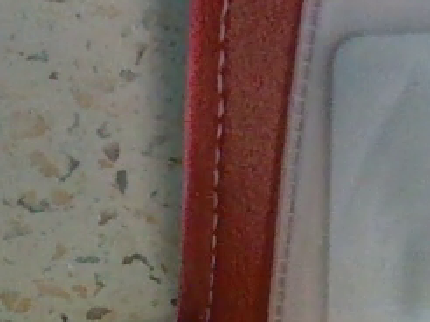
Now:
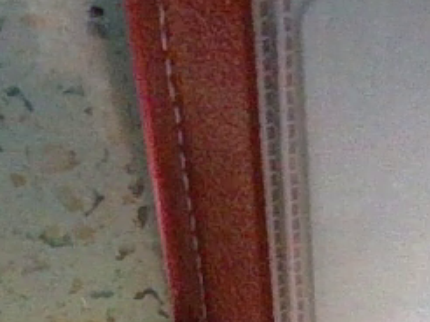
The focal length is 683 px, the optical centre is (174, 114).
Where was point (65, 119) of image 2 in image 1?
[31, 85]
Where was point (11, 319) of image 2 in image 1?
out of view
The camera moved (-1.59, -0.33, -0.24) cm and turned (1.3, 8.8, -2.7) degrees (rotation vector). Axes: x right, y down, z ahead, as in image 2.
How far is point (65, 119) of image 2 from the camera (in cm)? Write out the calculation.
In image 1: (31, 85)
Lens distortion: small
Without the rotation = (31, 85) rotated by (-1.3, -8.8, 2.7) degrees = (-82, 90)
Parallax in x = -82 - 65 = -147 px
Pixels from centre = -82 - 174 = -256 px
Depth = (focal length * move right - pixels from centre * move ahead) / parallax = (683 * (-1.59) - (-256) * (-0.24)) / (-147) = (-1085.97 - 61.44) / (-147) = -1147.41 / (-147) = 7.8 cm
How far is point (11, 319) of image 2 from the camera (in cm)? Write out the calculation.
In image 1: out of view, so can't triangulate
Estimated depth ~ 8.2 cm
